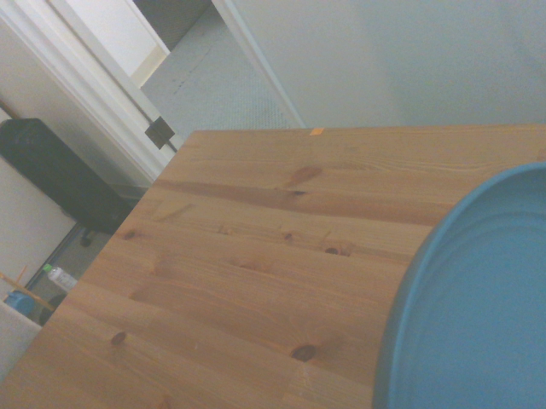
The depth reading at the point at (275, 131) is 2.9 ft.
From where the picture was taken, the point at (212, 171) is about 2.9 ft away.
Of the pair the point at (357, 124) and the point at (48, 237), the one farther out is the point at (48, 237).
